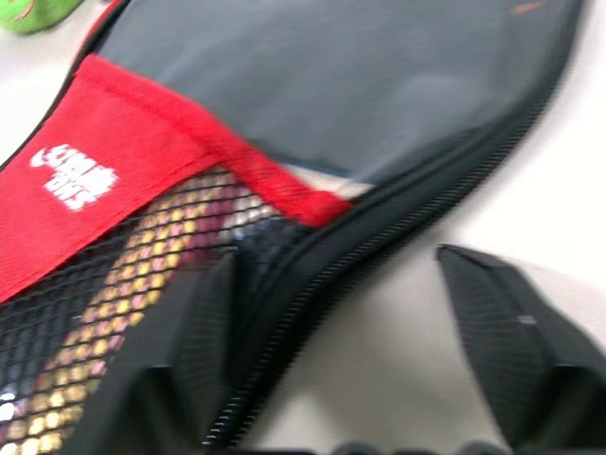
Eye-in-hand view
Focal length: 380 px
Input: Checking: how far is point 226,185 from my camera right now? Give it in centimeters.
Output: approximately 11.2cm
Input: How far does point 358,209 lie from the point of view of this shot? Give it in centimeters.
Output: approximately 10.0cm
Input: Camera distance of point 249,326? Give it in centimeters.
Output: approximately 9.3cm
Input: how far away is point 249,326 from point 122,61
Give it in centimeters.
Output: approximately 13.6cm
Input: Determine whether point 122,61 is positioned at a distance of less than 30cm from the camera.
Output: yes
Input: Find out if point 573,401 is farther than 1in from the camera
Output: yes
